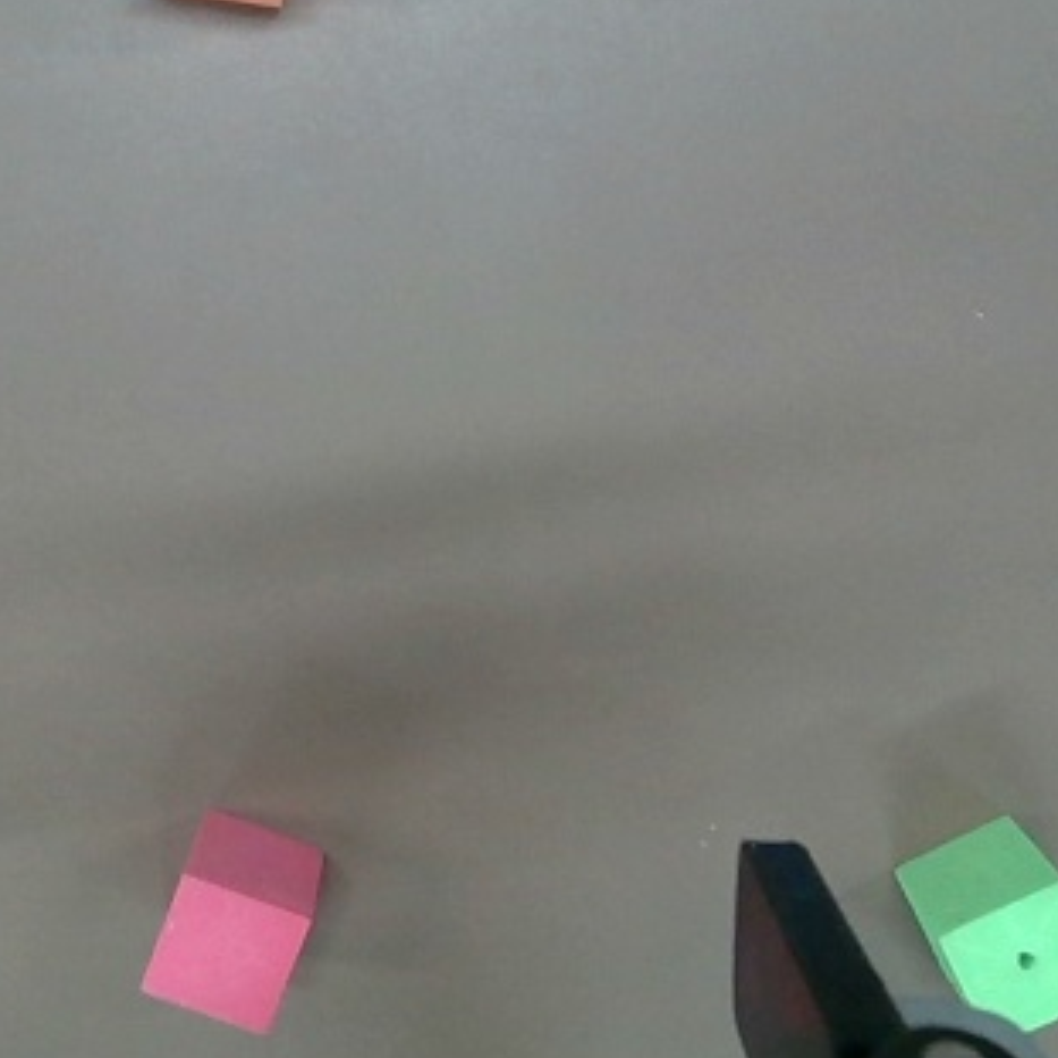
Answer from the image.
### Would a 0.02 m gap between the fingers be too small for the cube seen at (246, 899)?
yes

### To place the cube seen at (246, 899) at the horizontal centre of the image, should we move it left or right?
right

